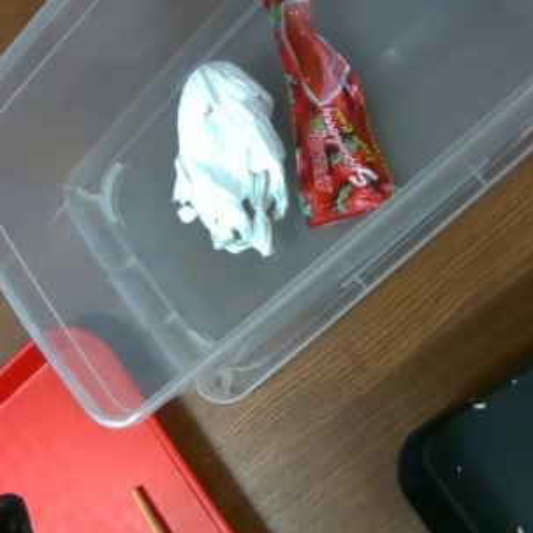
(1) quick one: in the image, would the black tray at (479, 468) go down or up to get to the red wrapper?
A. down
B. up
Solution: B. up
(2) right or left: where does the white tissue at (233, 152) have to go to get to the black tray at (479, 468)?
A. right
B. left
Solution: A. right
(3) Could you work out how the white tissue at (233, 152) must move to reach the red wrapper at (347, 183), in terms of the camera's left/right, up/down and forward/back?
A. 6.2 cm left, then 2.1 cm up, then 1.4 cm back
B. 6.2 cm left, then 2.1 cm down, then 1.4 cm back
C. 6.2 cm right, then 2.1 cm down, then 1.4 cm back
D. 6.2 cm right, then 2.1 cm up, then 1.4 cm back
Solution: C. 6.2 cm right, then 2.1 cm down, then 1.4 cm back
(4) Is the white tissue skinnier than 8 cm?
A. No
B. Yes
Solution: B. Yes
